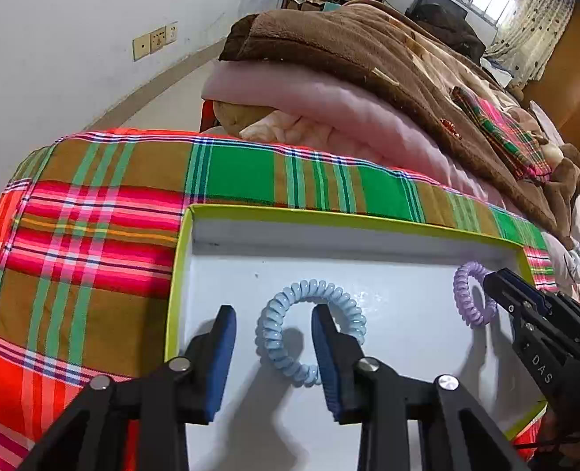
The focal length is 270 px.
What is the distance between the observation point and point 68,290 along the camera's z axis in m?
0.106

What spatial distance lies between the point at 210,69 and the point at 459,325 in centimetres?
138.0

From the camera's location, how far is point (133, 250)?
129mm

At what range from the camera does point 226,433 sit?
0.099m

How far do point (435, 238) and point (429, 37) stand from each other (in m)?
1.615

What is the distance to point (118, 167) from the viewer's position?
151 mm

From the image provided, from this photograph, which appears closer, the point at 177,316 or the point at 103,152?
the point at 177,316

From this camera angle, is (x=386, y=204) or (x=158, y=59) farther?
(x=158, y=59)

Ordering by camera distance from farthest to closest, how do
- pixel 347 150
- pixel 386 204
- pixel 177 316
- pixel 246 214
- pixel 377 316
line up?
pixel 347 150 > pixel 386 204 > pixel 377 316 > pixel 246 214 > pixel 177 316

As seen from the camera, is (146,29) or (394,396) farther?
(146,29)

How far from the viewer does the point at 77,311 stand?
103 millimetres

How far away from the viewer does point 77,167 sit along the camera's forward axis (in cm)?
14.1

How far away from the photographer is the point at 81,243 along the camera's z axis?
4.74 inches

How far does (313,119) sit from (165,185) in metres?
0.239

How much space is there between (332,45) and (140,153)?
28.6 centimetres

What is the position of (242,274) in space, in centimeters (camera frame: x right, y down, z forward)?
(-2.5, 2.1, 14.2)

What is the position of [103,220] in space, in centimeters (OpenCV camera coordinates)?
(-10.8, -1.0, 13.1)

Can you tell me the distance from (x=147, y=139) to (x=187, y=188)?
0.186ft

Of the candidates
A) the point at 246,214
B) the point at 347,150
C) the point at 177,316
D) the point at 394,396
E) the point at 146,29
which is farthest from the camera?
the point at 146,29

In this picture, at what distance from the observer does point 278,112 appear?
332mm

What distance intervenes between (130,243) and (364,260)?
138 mm

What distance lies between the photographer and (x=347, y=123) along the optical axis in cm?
31.6

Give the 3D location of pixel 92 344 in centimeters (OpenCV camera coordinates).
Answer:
(-9.6, 5.3, 9.9)
